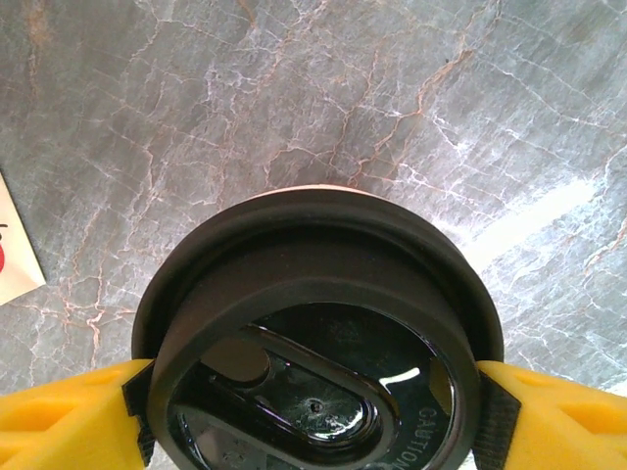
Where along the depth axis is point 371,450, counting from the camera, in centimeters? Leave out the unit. 8.7
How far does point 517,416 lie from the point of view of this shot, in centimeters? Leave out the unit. 7.1
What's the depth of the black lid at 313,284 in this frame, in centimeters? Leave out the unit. 7.1
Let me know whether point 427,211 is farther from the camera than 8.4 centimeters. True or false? True.
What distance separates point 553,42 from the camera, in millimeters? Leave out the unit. 154
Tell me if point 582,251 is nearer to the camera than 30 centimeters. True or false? True.
